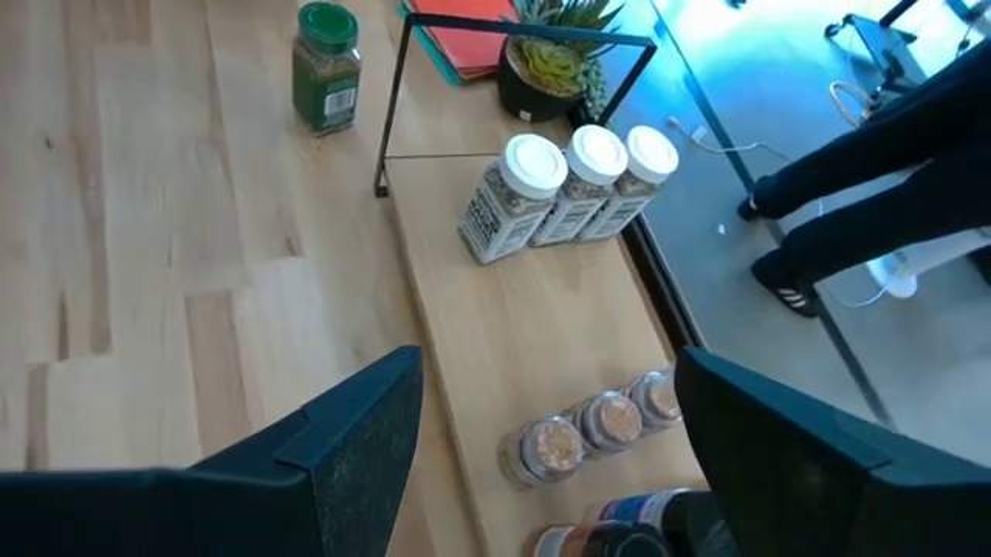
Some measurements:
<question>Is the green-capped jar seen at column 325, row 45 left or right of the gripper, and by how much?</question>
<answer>14.8 centimeters left.</answer>
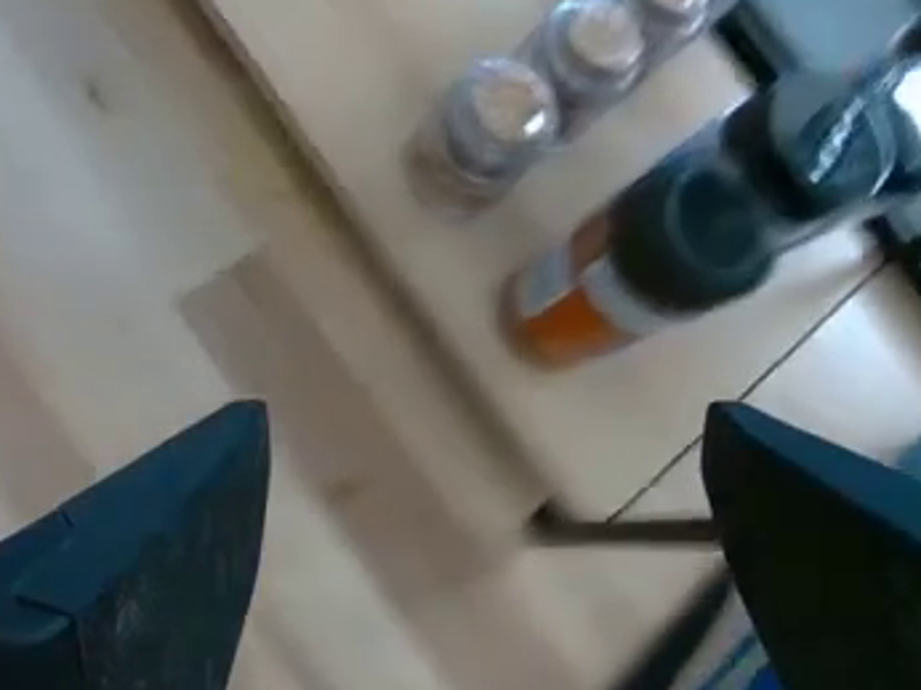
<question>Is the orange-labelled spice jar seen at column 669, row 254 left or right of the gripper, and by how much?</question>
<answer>5.8 centimeters right.</answer>
